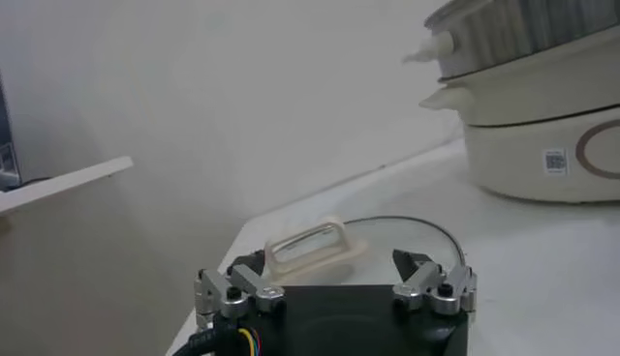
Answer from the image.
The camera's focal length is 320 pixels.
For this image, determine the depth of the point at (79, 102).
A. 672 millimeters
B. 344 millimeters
A. 672 millimeters
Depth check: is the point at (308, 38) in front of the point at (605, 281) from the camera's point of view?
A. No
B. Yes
A. No
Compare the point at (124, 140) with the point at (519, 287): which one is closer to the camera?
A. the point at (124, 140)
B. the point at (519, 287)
B. the point at (519, 287)
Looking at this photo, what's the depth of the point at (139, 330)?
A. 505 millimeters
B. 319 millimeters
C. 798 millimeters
C. 798 millimeters
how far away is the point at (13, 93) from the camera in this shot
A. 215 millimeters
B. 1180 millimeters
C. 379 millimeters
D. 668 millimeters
D. 668 millimeters
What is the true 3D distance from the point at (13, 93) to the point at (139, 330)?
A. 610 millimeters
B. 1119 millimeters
A. 610 millimeters
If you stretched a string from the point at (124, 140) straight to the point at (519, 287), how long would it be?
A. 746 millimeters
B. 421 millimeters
A. 746 millimeters
